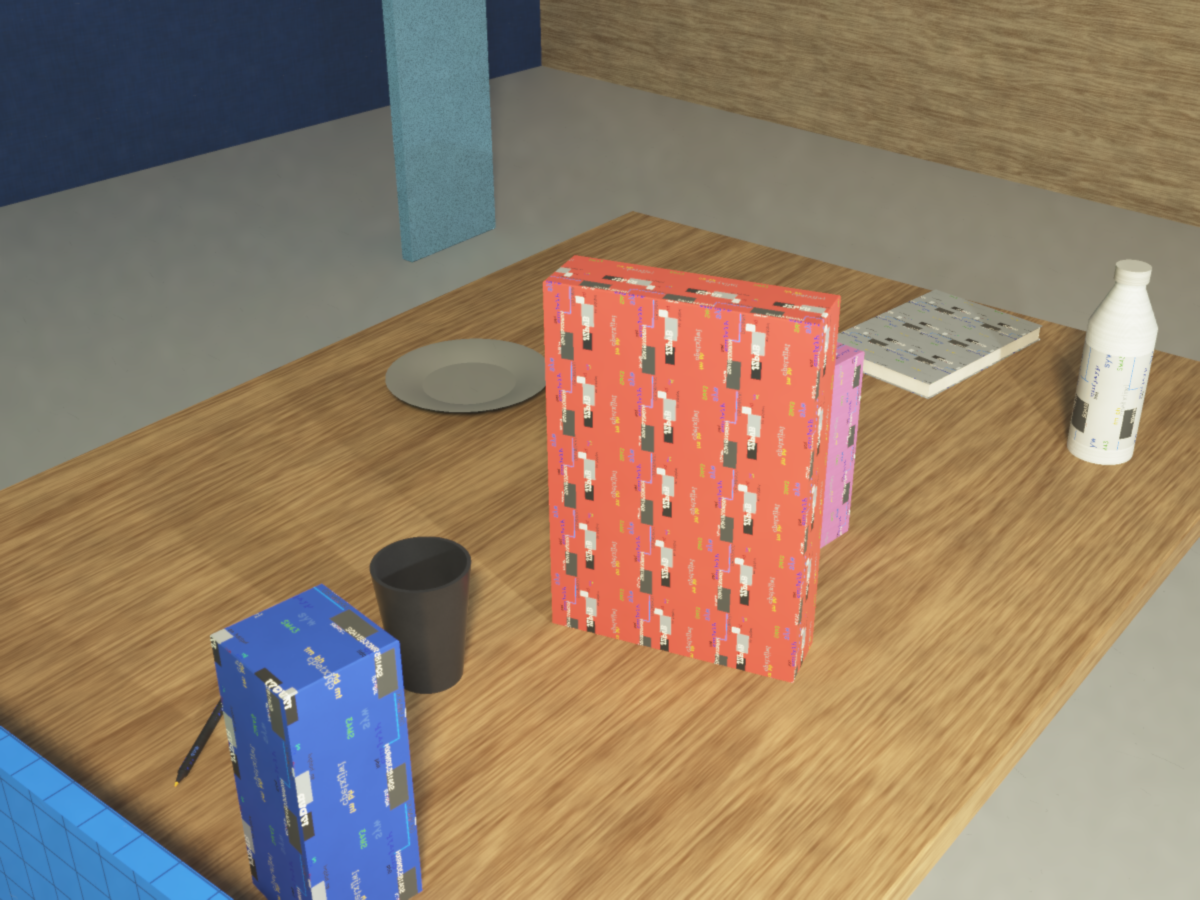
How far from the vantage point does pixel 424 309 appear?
64.82 inches

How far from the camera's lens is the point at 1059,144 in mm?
3977

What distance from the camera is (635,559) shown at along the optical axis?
1.051m

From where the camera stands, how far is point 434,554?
3.433ft

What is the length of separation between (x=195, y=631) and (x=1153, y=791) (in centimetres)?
137.3

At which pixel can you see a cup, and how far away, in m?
(425, 612), 0.993 m

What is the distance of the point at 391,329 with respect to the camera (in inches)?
62.93

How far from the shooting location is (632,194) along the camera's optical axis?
4.043m

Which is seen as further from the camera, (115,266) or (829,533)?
(115,266)

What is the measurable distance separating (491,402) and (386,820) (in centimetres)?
64.7

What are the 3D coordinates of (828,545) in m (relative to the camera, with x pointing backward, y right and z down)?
(-1.207, 0.193, 0.081)

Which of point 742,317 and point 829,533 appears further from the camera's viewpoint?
point 829,533

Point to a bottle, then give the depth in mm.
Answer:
(1114,369), 1278 mm

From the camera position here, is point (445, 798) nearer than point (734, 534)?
Yes

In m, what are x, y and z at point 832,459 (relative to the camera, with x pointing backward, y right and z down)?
(-1.165, 0.190, 0.008)

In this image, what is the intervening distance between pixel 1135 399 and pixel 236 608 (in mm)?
809

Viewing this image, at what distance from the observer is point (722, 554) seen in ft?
3.339

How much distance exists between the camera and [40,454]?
2.751 m

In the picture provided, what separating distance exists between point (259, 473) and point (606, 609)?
0.409 meters
